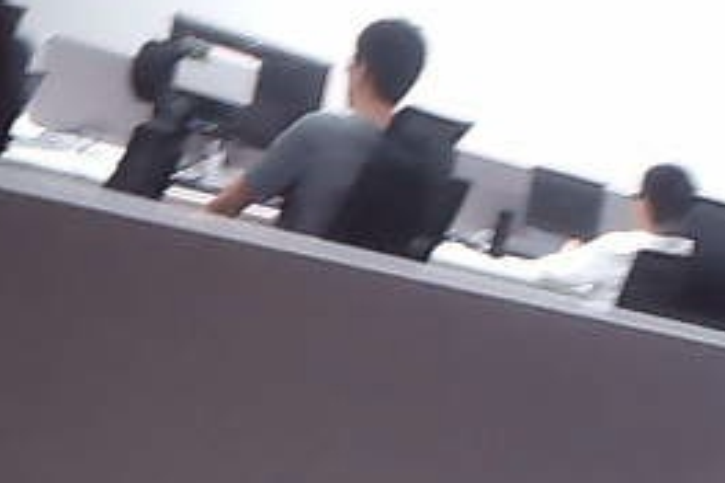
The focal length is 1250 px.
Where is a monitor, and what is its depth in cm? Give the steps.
Position in the image: (566, 202)
Edge pixels: (529, 197), (602, 211)
Size in pixels = √((602 − 529)² + (211 − 197)²) = 74 px
Actual size ≈ 26.5 cm
Depth = focal length × actual size / size in pixels = 1250 × 26.5 / 74 = 447.6 cm
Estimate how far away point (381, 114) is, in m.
3.235
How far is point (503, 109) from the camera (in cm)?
503.7
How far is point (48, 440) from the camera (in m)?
0.611
